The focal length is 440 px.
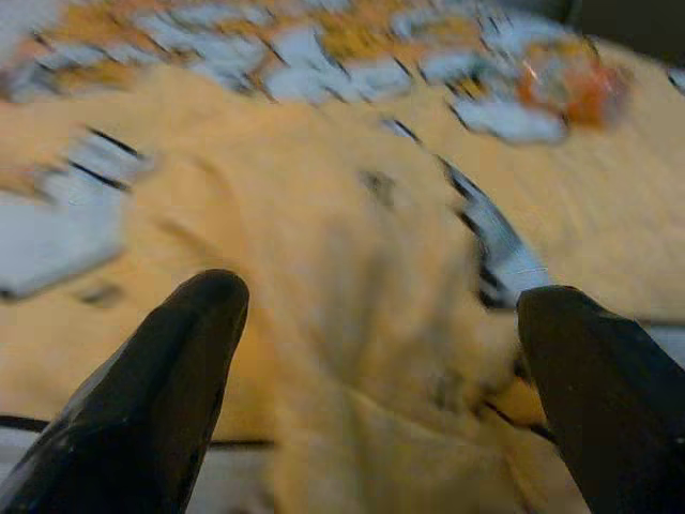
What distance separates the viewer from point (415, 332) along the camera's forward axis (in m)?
0.232

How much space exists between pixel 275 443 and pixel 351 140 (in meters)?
0.185

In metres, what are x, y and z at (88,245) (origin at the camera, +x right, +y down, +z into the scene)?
(-0.159, -0.008, 0.270)

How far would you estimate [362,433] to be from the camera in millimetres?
218

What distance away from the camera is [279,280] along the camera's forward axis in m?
0.219

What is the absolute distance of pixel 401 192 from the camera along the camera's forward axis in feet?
0.821

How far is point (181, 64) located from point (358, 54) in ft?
0.771

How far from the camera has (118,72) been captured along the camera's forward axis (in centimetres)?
51.9

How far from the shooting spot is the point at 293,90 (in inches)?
19.45

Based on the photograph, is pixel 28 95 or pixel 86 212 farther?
pixel 28 95

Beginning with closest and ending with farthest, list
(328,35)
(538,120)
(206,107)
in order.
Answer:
1. (206,107)
2. (538,120)
3. (328,35)

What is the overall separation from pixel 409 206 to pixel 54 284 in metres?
0.210

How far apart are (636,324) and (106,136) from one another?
371 millimetres

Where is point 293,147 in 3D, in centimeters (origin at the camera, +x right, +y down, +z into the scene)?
(-3.2, -6.8, 27.0)

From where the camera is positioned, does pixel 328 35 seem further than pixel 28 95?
Yes

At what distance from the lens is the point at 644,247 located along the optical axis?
1.069 ft

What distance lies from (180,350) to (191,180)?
0.228m

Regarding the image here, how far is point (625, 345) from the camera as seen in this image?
7.1 cm

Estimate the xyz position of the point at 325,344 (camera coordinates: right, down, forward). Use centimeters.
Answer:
(-0.9, 4.2, 21.2)

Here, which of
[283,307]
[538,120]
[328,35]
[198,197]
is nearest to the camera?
[283,307]

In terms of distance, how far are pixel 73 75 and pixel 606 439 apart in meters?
0.612

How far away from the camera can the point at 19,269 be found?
0.257 m
